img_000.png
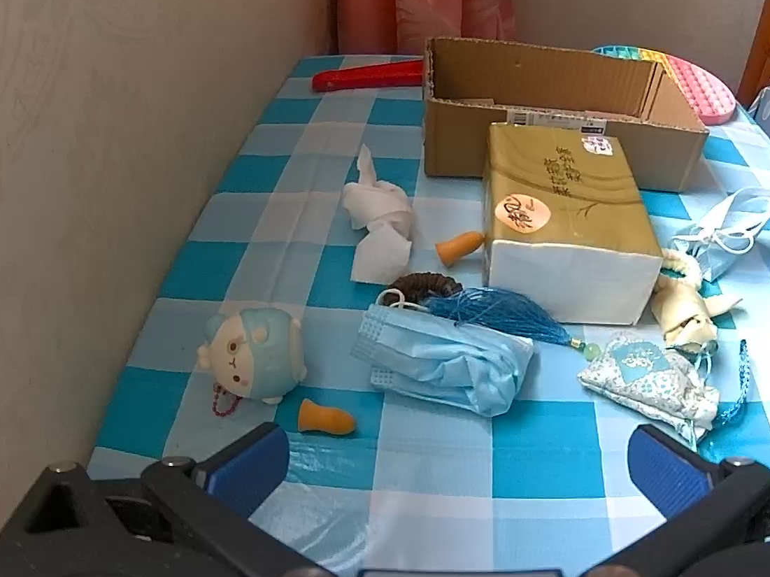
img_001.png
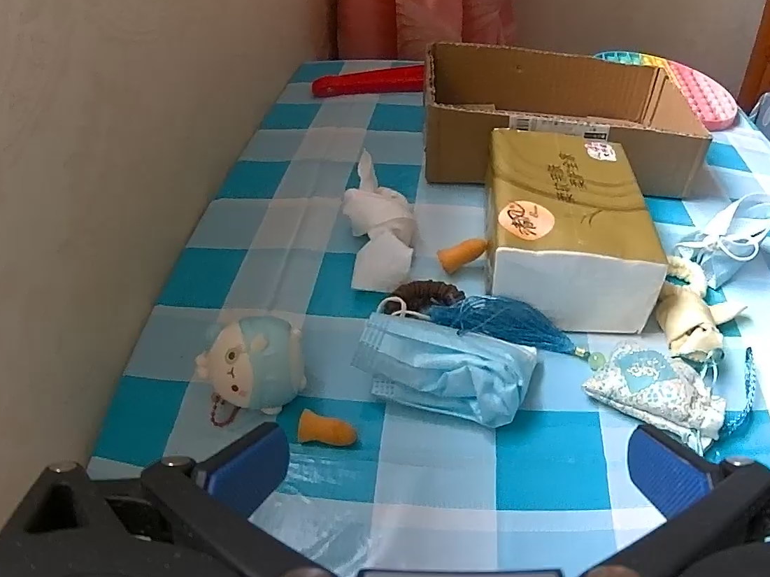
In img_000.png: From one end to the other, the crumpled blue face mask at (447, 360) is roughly 84 mm.
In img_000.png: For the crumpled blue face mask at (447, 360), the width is 43 mm.
